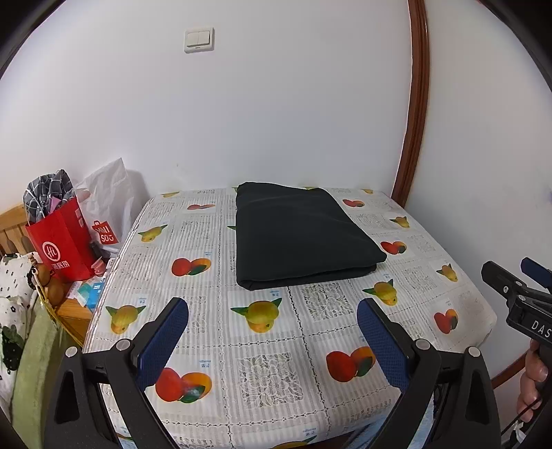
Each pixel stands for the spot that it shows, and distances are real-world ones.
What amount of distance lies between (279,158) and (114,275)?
23.23 inches

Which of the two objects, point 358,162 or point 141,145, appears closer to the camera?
point 141,145

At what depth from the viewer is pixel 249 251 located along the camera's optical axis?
384 millimetres

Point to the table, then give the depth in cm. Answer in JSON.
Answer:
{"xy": [269, 373], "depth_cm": 23.9}

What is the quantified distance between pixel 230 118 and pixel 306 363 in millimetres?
644

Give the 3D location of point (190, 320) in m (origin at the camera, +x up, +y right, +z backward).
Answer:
(-0.132, -0.127, -0.300)

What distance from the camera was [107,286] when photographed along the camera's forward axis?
1.076 ft

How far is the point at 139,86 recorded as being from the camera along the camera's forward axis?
1.413 ft

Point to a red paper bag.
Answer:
[59,242]

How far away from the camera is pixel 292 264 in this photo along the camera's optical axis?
1.176ft

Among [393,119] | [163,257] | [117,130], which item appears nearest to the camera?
[163,257]

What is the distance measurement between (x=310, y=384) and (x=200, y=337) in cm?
17.1

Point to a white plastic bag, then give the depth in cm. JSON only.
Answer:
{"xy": [107, 204], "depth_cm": 50.5}

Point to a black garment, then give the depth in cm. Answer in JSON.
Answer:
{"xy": [297, 238], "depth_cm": 40.0}

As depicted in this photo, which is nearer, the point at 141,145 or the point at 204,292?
the point at 204,292

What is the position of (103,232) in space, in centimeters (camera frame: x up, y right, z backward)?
(1.3, -55.5, -53.9)

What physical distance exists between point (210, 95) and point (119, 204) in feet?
1.452

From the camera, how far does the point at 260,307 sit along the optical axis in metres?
0.331

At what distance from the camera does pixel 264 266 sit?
1.176ft

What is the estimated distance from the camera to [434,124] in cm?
49.5

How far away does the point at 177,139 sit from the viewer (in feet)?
1.879
